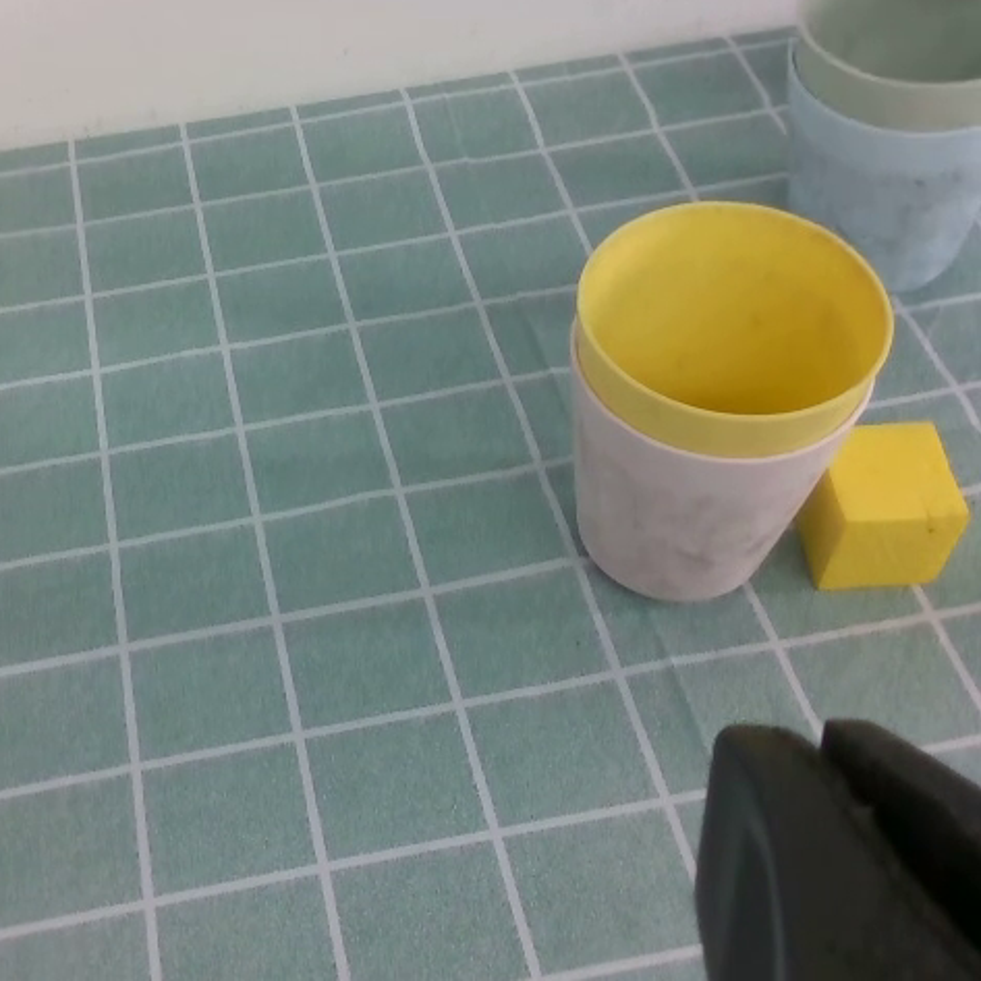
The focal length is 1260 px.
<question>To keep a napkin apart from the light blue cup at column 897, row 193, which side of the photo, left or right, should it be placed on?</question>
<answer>Left.</answer>
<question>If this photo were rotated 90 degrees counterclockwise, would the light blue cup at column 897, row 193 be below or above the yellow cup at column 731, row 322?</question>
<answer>Above.</answer>
